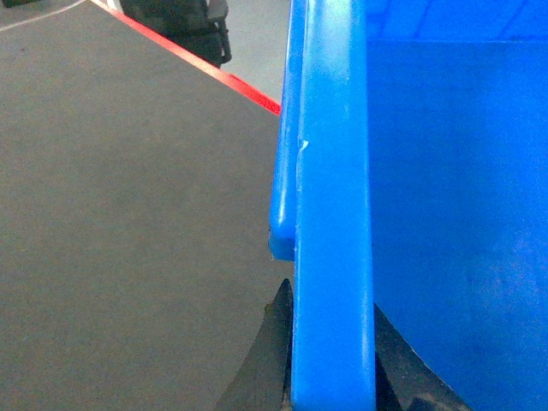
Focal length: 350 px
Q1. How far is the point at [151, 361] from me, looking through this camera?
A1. About 34.3 cm

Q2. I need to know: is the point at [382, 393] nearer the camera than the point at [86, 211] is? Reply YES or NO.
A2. YES

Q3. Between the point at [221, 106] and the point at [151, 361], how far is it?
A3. About 47.4 cm

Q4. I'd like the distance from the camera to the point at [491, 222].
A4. About 23.2 cm

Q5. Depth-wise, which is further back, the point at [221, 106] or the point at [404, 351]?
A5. The point at [221, 106]

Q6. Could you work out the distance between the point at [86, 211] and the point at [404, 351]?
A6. About 52.6 cm

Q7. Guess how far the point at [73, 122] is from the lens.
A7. About 66.6 cm

